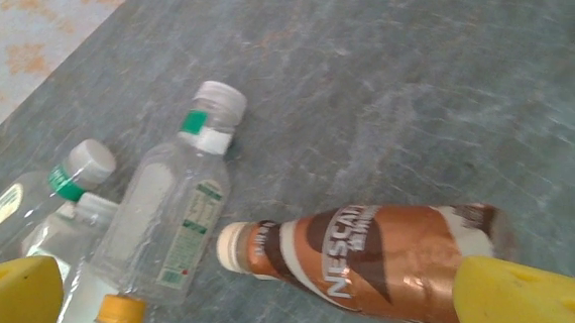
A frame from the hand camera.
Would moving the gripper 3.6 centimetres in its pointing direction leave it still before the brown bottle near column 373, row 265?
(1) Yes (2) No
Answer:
(1)
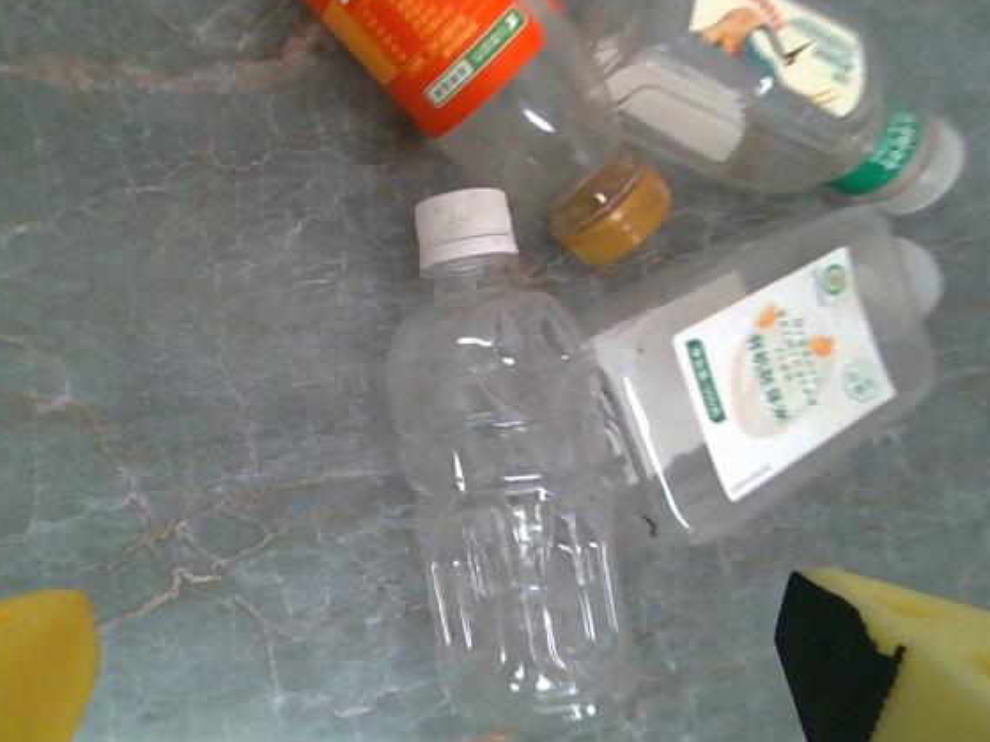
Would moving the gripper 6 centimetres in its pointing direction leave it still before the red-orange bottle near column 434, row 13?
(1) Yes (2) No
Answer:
(1)
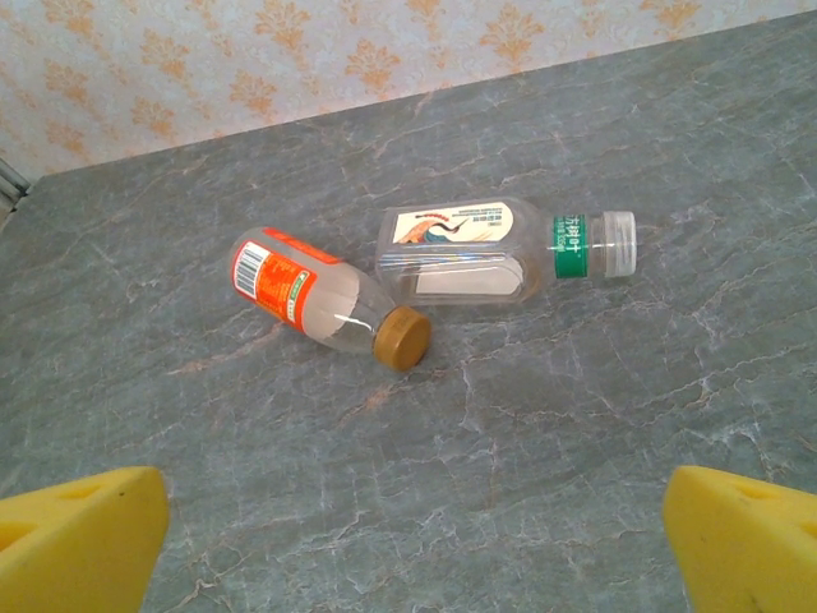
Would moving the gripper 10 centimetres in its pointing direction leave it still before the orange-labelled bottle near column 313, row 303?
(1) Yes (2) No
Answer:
(1)
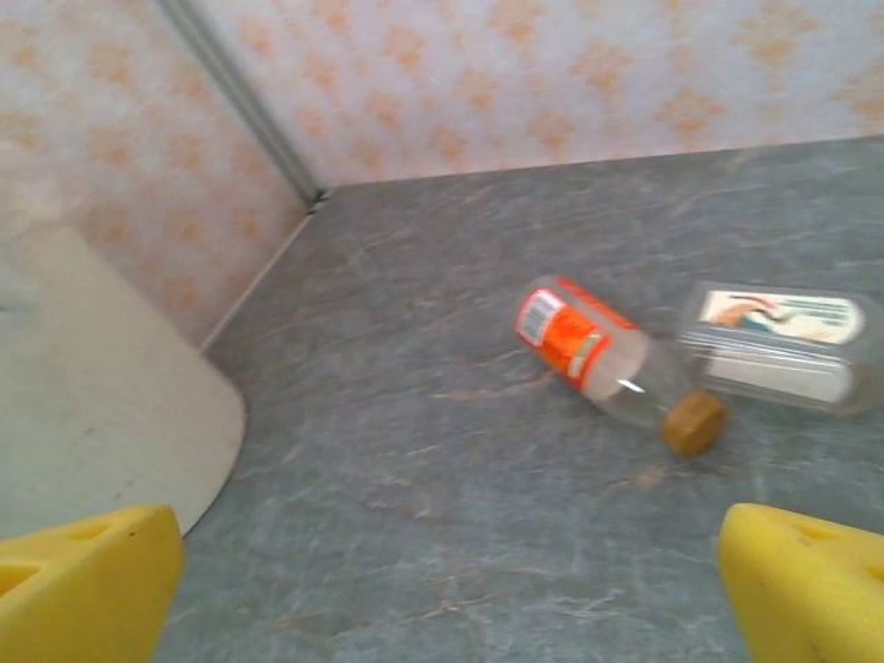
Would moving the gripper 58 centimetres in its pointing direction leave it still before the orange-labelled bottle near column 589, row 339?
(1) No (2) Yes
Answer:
(1)
